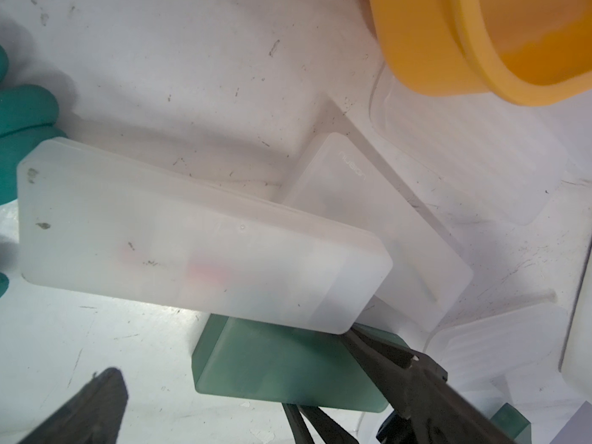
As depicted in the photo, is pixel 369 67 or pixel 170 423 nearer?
pixel 369 67

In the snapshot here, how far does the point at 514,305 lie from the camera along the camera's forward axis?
1.237 feet

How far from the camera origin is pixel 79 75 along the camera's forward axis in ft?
0.44

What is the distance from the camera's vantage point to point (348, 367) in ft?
0.81

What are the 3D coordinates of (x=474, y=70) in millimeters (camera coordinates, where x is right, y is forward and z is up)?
(71, 122, 57)

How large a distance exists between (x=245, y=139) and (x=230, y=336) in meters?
0.12

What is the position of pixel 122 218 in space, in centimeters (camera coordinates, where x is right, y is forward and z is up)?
(-7.9, 12.3, 0.1)

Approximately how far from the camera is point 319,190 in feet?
0.61

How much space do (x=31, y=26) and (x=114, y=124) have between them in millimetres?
50

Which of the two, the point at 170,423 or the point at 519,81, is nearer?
the point at 519,81

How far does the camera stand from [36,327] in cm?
15.9

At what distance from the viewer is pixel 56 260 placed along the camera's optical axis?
12.3 centimetres

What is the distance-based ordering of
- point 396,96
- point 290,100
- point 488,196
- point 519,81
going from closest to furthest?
point 519,81
point 290,100
point 396,96
point 488,196

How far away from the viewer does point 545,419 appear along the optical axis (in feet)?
1.79

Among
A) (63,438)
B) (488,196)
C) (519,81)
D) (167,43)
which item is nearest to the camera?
(63,438)

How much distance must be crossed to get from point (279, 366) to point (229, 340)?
4.9 centimetres

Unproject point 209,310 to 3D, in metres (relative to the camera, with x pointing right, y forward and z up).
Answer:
(-0.051, 0.163, -0.048)

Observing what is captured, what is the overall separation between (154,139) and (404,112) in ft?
0.56

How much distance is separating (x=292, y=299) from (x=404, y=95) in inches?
5.98

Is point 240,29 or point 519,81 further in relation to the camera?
point 240,29

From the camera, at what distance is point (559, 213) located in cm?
35.0

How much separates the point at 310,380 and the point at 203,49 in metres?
0.23

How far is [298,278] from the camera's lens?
169mm
